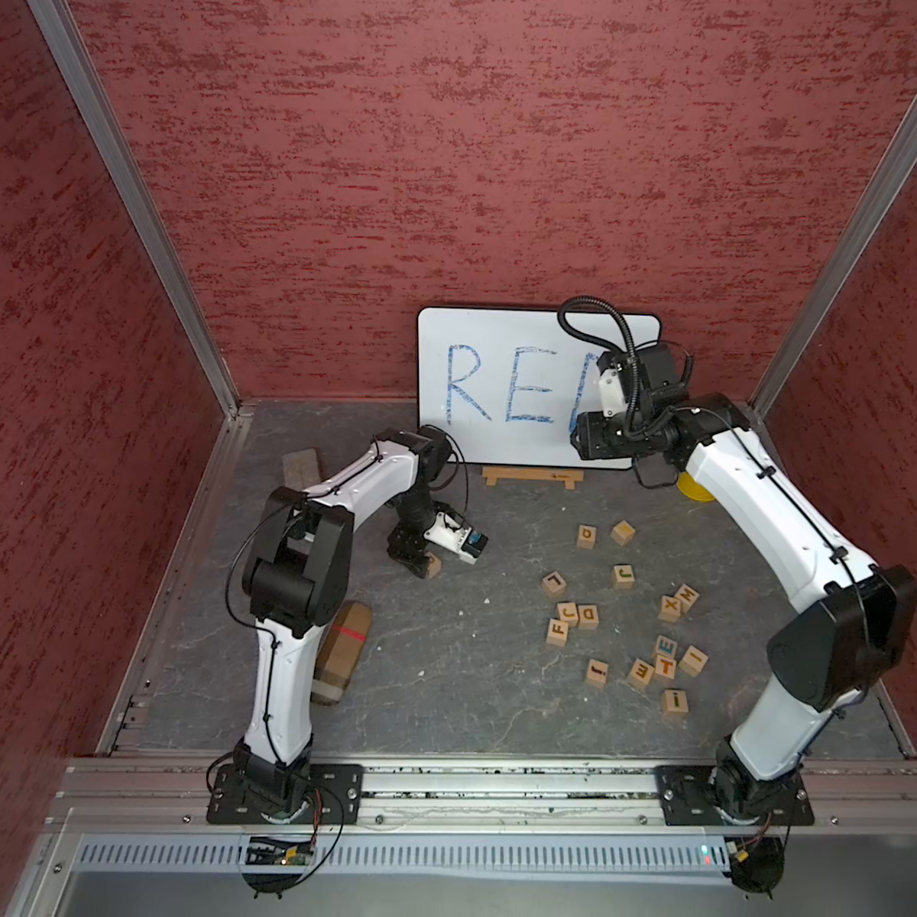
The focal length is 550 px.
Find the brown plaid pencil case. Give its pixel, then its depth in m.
(338, 662), 0.842 m
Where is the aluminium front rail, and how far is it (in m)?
(90, 796), 0.774 m
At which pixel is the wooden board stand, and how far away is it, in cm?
(570, 477), 105.4 cm
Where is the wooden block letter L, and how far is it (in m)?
(552, 584), 0.928 m
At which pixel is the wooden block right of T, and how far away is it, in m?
(692, 661), 0.852 m
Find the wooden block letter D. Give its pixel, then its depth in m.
(588, 617), 0.896 m
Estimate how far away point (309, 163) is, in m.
0.867
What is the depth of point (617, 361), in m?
0.665
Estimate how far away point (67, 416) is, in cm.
77.2
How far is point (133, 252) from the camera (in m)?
0.925
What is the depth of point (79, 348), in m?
0.793
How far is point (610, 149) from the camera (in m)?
0.848
